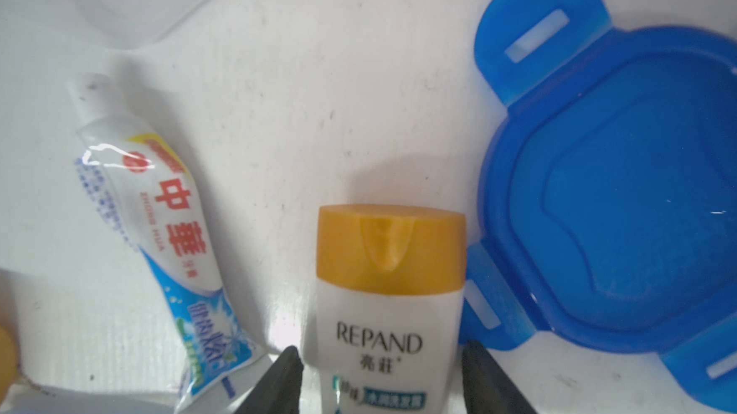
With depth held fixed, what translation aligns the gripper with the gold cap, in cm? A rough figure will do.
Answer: right 1 cm, then up 5 cm
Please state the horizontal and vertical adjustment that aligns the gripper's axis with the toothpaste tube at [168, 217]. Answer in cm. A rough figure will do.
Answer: left 6 cm, then up 4 cm
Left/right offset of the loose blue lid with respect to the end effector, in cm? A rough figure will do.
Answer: right 7 cm
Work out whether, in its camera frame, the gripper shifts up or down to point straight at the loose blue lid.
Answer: up
